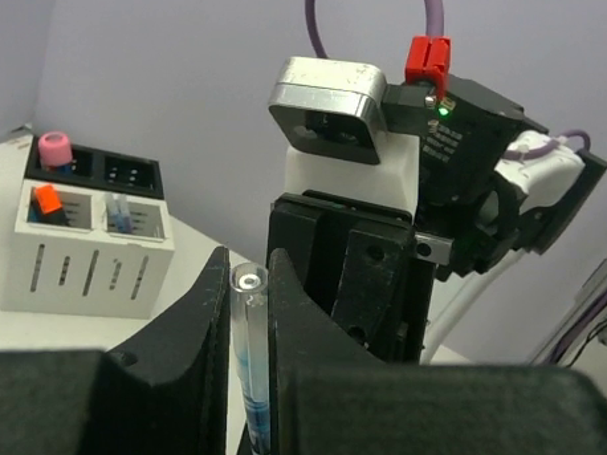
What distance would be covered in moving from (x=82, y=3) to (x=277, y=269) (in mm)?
950

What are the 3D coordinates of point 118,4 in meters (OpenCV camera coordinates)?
(-0.324, -0.390, 0.867)

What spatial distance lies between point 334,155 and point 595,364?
1.121 meters

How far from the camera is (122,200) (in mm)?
687

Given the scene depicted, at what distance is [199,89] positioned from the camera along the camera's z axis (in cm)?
88.0

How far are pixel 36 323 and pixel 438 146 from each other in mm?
572

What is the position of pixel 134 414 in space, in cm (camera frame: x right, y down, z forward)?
(-1.5, 1.6, 4.5)

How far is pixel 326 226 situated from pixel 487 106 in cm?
10.7

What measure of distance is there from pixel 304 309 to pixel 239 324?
51mm

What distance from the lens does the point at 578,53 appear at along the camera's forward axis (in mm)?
693

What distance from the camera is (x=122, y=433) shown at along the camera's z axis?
0.047 metres

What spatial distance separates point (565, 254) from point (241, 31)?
2.012 feet

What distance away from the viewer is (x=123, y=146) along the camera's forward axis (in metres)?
0.975

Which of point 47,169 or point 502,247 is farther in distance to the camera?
point 47,169

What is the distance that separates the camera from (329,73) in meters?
0.191

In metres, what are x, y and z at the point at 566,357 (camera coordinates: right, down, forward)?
(0.414, 0.204, 0.843)

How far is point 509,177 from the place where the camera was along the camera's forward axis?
1.285 feet

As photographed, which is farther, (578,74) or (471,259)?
(578,74)

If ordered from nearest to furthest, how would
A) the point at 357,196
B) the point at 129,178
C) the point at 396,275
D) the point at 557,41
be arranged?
the point at 396,275
the point at 357,196
the point at 557,41
the point at 129,178

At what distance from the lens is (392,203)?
0.216m

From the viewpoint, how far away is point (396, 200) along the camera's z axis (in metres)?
0.215

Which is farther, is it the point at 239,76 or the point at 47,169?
the point at 239,76

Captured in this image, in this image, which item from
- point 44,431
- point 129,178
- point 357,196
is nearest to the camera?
point 44,431
